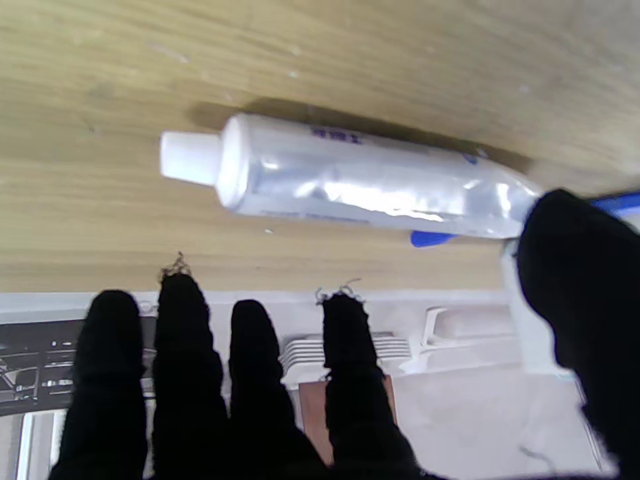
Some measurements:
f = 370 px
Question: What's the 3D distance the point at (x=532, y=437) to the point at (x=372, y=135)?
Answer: 800 mm

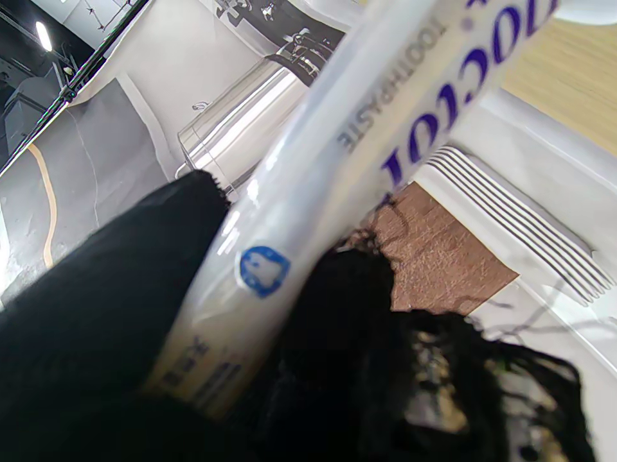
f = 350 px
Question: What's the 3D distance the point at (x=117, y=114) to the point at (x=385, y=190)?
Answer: 856 mm

